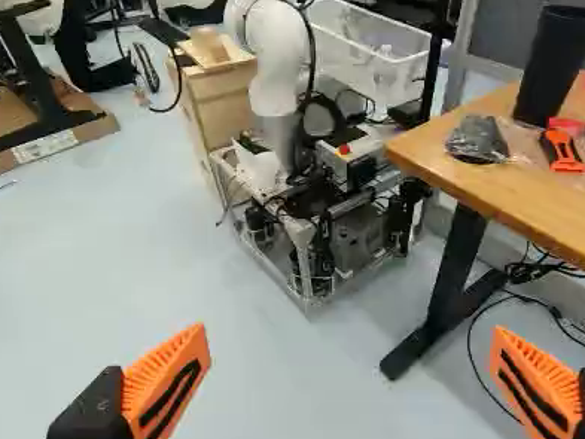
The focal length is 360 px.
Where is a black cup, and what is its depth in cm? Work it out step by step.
Position in the image: (567, 30)
Opposite edges: (529, 56), (576, 72)
Apparent size = √((576 − 529)² + (72 − 56)²) = 50 px
Real size ≈ 7.2 cm
Depth = focal length × real size / apparent size = 360 × 7.2 / 50 = 51.8 cm
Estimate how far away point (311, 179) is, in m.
0.942
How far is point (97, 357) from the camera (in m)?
1.060
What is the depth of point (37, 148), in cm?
179.2
